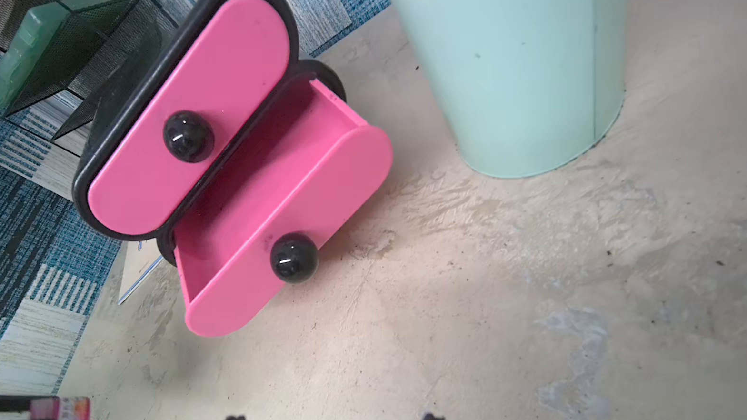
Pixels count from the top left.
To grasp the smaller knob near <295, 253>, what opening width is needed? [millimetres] 29
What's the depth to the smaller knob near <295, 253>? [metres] 0.195
